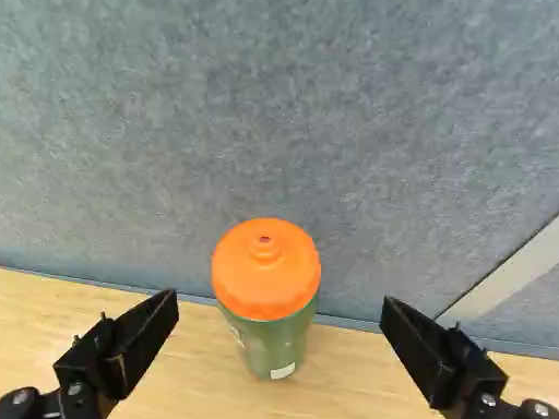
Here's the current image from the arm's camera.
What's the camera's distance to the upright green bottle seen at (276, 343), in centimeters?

Approx. 17.4 centimeters

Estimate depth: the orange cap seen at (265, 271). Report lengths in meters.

Approx. 0.149 meters

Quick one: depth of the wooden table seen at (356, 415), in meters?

Approx. 0.257 meters

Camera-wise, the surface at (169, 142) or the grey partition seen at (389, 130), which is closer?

The grey partition seen at (389, 130)

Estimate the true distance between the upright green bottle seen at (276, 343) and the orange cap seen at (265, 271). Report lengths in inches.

Approx. 2.5 inches

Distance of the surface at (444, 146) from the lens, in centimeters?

Approx. 17.1 centimeters

